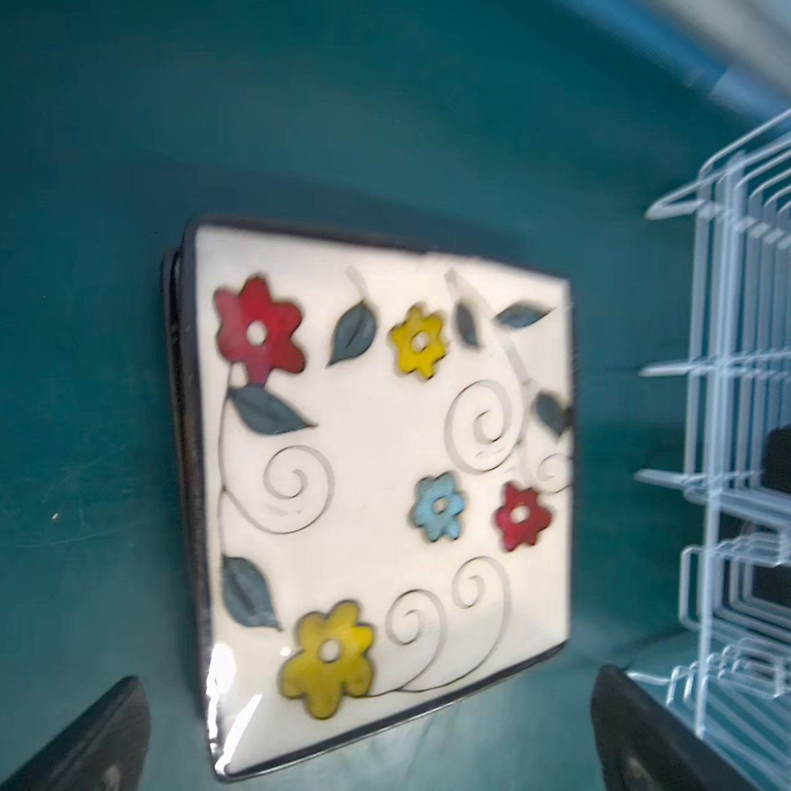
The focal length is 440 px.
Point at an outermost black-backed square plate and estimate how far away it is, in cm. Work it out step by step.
Position in the image: (371, 366)
Edge pixels: (362, 237), (406, 719)
Size in pixels = sqrt((406 - 362)^2 + (719 - 237)^2) = 484 px
Real size: about 22.1 cm
Depth = focal length * real size / size in pixels = 440 * 22.1 / 484 = 20.1 cm
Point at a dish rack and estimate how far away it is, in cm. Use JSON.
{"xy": [776, 281], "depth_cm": 41.0}
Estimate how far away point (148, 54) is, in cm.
17.7
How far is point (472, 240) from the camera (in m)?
0.256
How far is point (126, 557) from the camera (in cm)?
18.3
